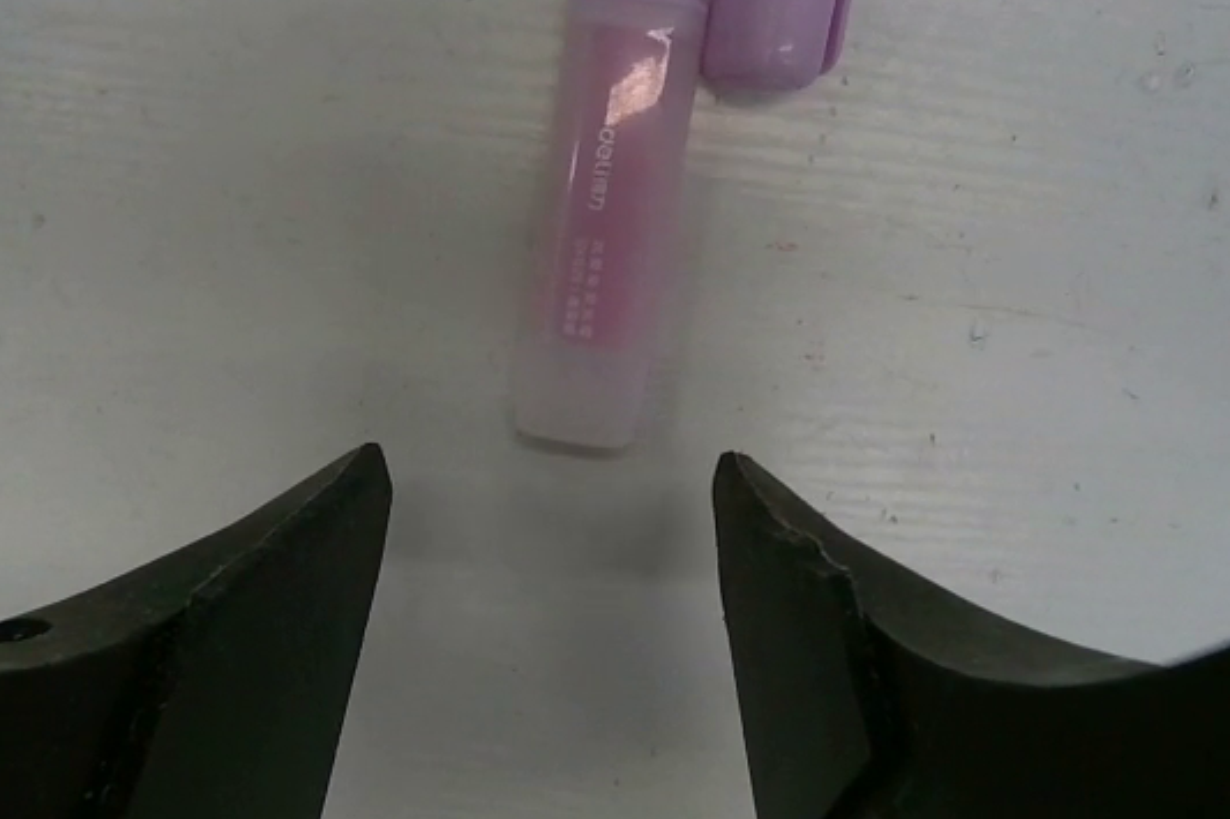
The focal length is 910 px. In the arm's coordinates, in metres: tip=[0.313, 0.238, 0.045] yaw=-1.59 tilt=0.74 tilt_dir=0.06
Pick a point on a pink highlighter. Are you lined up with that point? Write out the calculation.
Pink highlighter: at (640, 3)
Where the gripper would land if lowered straight down: (564, 441)
Gap right in the image ≈ 0.013 m
Gap up in the image ≈ 0.078 m
Image right, in the arm's axes = (cos(yaw), sin(yaw)) = (cos(-1.59), sin(-1.59)) = (-0.019, -1.000)
Image up, in the arm's axes = (-sin(yaw), cos(yaw)) = (1.000, -0.019)
Move = gap right * image right + gap up * image up = 0.013 * (-0.019, -1.000) + 0.078 * (1.000, -0.019) = (0.078, -0.014) m
Target = tip + move = (0.313, 0.238) + (0.078, -0.014) = (0.391, 0.224) m
Length of the move = sqrt(0.078^2 + (-0.014)^2) = 0.079 m
Lined up (within 0.02 m)? 0.079 >= 0.02, so no
